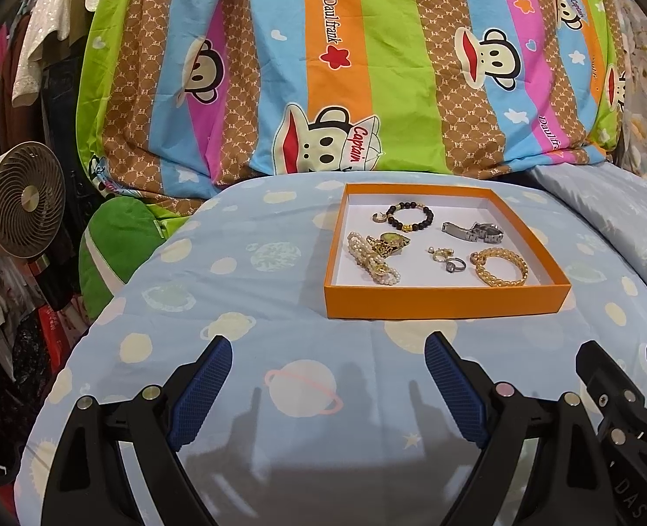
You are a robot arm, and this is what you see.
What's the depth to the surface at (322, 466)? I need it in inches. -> 4.4 inches
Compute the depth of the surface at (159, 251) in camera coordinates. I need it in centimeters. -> 30.0 centimeters
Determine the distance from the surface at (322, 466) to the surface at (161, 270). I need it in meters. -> 0.261 meters
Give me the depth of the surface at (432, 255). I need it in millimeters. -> 248 millimeters
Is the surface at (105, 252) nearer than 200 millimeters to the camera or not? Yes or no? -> no
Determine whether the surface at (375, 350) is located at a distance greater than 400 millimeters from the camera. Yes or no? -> no
